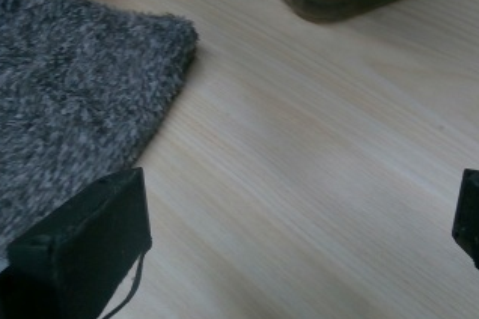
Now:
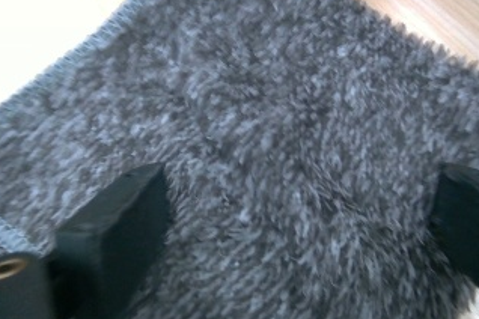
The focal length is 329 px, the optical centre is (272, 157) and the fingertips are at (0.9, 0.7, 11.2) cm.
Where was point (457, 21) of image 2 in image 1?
[169, 1]
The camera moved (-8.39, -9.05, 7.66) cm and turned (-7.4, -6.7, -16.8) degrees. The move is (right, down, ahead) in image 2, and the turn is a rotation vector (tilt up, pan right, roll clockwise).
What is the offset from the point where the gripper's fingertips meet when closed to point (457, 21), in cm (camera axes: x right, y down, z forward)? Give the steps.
In image 1: (169, 1)
Lens distortion: small
With the camera's turn undone = (169, 1) rotated by (7.4, 6.7, 16.8) degrees = (261, -70)
Parallax in x = 261 - 457 = -196 px
Pixels from centre = 261 - 272 = -11 px
Depth = (focal length * move right - pixels from centre * move ahead) / parallax = (329 * (-8.39) - (-11) * 7.66) / (-196) = (-2760.31 - (-84.26)) / (-196) = -2676.05 / (-196) = 13.7 cm
Right of the camera = (x - centre x) * depth / focal length = (457 - 272) * 13.7 / 329 = 7.7 cm
Down from the camera = (y - centre y) * depth / focal length = (21 - 157) * 13.7 / 329 = -5.7 cm
Offset = (right, down, depth) - fingertips = (7.7, -5.7, 13.7) - (0.9, 0.7, 11.2) = (6.8, -6.4, 2.5) cm
Between the fingers? no
